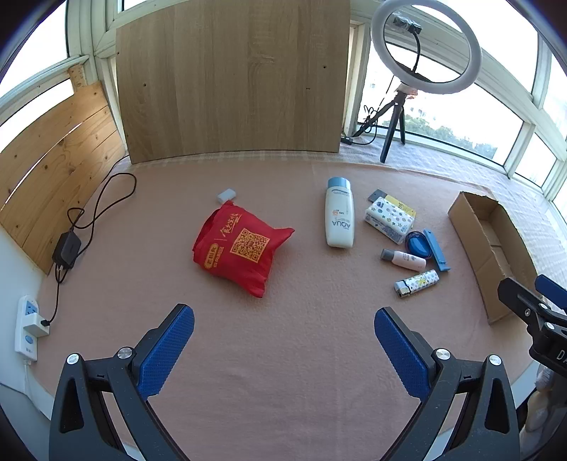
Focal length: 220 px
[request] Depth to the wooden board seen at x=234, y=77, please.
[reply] 14.0 in
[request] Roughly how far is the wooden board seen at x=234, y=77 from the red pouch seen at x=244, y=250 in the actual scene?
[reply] 14.8 in
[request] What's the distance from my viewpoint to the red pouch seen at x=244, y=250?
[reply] 9.8 in
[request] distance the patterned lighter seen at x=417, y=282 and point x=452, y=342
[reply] 4.2 in
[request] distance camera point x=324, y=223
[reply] 13.3 in
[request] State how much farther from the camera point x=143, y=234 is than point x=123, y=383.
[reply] 10.6 in
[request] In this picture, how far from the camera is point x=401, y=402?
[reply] 6.8 in
